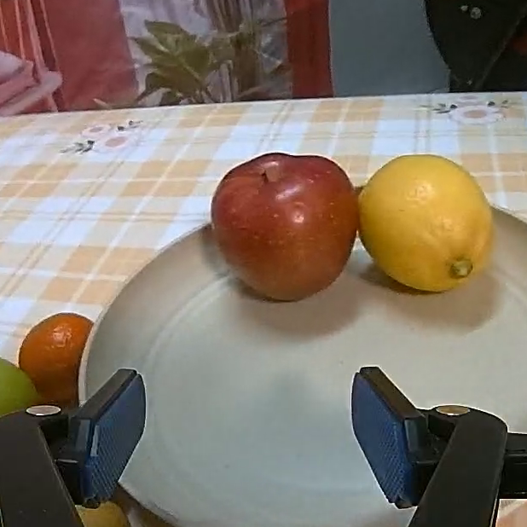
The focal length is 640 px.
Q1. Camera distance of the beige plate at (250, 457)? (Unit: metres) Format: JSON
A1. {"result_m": 0.210}

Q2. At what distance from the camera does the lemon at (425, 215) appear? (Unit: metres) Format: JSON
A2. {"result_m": 0.238}

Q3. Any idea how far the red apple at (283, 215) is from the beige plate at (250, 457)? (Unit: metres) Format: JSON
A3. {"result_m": 0.091}

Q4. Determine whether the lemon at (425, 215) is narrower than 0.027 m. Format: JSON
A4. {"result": false}

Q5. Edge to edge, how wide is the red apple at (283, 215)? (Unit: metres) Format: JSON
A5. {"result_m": 0.059}

